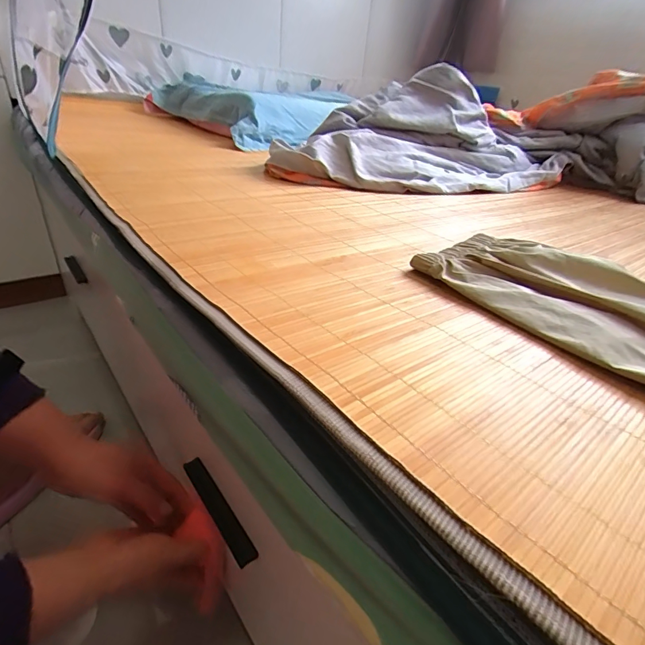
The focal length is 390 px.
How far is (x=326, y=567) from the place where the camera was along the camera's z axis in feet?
0.55

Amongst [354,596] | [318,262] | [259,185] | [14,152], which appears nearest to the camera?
[354,596]

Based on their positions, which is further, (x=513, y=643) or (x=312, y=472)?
(x=312, y=472)

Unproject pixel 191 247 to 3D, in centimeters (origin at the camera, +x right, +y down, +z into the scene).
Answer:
(-11.1, -6.4, 33.0)

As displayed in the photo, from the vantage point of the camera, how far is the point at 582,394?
8.67 inches

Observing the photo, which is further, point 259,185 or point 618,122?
point 618,122

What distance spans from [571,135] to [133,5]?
1.26 meters

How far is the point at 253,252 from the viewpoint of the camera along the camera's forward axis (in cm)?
33.1

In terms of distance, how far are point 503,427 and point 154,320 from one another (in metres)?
0.27

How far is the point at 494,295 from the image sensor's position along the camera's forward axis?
274 millimetres

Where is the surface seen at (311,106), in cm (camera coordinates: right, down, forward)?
(-2.7, -55.6, 99.8)

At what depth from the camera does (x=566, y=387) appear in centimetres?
22.6

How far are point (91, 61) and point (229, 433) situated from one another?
3.835ft

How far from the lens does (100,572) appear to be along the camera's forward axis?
0.33 m

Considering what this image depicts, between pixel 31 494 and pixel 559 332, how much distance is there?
740 millimetres

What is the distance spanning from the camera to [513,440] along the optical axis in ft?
0.81

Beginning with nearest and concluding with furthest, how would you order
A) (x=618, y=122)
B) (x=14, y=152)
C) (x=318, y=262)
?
(x=318, y=262) < (x=618, y=122) < (x=14, y=152)

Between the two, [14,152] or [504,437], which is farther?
[14,152]

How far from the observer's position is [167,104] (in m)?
1.05

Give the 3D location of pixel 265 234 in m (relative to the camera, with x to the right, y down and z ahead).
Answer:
(-0.055, -0.085, 0.376)

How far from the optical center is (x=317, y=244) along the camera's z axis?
14.37 inches

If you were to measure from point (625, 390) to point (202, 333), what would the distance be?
252mm

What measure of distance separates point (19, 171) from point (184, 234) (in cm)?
95.0
